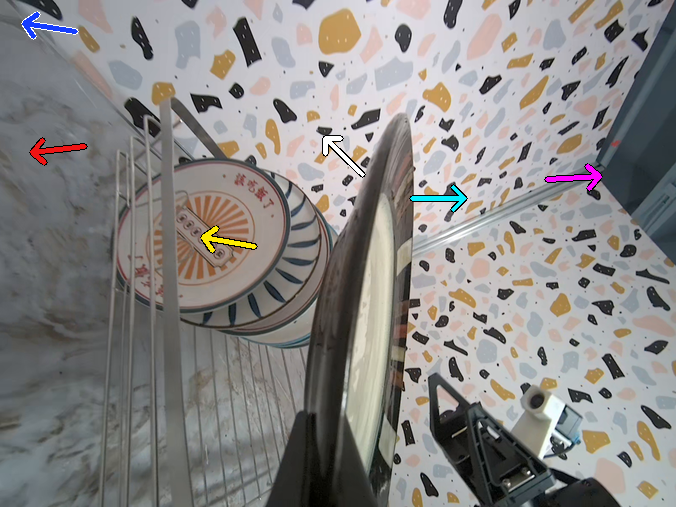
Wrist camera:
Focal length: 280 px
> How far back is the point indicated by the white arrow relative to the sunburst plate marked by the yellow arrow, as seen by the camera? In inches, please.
10.6
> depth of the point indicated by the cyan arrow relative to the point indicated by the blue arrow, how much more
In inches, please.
21.7
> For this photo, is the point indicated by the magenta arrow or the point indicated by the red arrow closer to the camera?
point indicated by the red arrow
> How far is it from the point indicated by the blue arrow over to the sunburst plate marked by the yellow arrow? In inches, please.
11.3
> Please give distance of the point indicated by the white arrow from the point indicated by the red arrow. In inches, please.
16.9
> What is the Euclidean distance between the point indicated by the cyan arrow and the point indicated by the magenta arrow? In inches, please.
16.6
